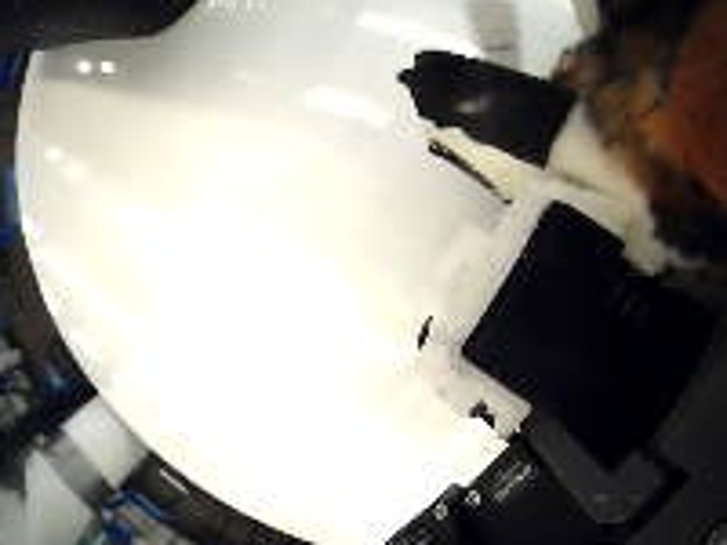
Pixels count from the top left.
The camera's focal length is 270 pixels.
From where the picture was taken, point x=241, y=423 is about 15.5 cm away.
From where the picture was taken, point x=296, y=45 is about 8.6 cm away.
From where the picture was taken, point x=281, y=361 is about 13.0 cm away.
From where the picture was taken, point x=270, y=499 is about 18.7 cm away.
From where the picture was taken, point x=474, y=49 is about 7.3 cm away.
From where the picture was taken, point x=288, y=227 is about 10.8 cm away.
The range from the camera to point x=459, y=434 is 12.1 cm.
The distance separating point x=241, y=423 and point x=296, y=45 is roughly 20.3 cm.
